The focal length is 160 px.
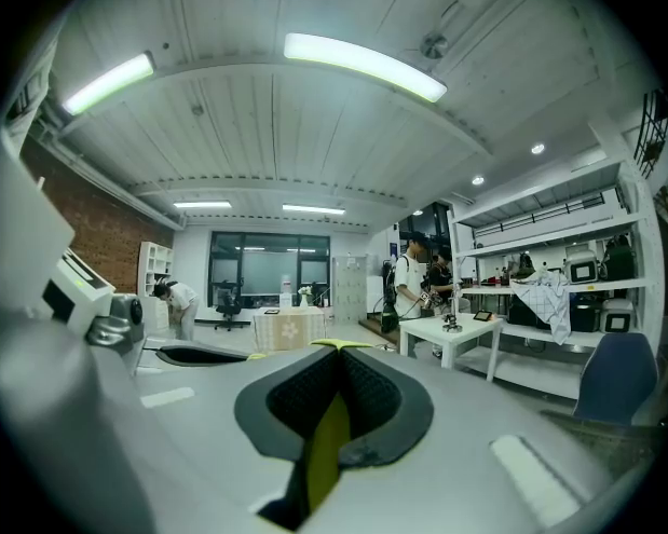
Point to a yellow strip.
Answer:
[326, 443]

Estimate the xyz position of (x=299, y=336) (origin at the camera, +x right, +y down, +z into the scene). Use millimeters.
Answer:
(-387, 769, 1732)

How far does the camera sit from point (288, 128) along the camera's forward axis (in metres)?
1.545

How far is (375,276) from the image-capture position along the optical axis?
14.882ft

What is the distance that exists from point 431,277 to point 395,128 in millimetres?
1954

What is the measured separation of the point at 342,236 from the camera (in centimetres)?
494.1

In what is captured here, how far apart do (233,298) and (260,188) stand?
2997 millimetres

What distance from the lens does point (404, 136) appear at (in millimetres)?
1574

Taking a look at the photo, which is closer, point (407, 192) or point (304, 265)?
point (407, 192)

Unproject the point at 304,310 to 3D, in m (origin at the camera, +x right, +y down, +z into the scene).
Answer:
(-0.367, 0.543, 2.011)

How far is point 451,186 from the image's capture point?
2094 millimetres

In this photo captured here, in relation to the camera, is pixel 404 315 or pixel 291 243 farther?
pixel 291 243

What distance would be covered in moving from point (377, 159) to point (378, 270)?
3374 mm

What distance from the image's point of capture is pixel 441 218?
6.502 m

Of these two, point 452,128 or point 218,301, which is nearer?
point 452,128

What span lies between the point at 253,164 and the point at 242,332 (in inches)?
132.08

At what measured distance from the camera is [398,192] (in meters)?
2.905

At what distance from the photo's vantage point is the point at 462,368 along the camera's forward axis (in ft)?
4.881
